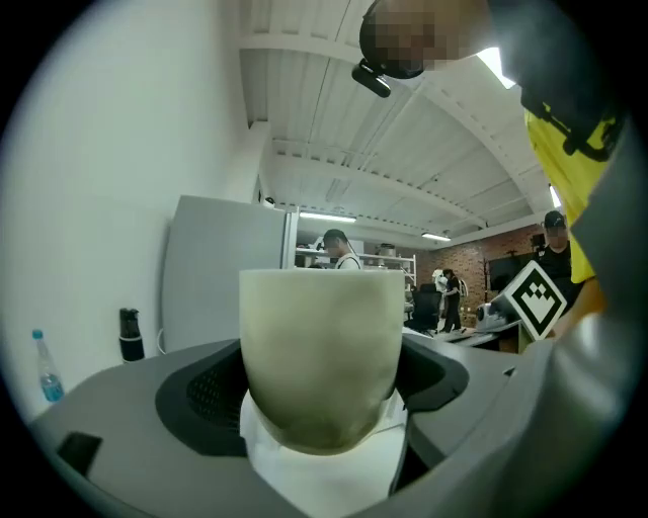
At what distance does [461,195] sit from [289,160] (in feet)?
11.437

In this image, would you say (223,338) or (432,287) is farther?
(432,287)

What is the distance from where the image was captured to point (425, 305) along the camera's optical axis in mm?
2826

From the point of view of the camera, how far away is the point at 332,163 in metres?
2.220

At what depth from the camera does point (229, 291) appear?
0.561 m

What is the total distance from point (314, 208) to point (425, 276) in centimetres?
475.6

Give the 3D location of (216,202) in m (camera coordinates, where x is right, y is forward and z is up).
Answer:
(-0.472, 0.568, 0.246)

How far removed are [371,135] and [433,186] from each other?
5.681 feet

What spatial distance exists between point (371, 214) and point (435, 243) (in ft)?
10.846

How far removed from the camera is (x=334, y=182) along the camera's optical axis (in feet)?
8.890

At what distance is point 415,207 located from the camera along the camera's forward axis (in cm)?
326.7

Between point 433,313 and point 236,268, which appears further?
point 433,313

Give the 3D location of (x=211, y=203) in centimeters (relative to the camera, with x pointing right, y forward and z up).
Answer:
(-49.3, 55.9, 24.1)

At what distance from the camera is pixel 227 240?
0.579 metres

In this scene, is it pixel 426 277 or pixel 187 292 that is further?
pixel 426 277

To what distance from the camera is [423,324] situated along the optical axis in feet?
8.691

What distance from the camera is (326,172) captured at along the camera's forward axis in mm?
2197

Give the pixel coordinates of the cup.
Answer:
(318, 348)
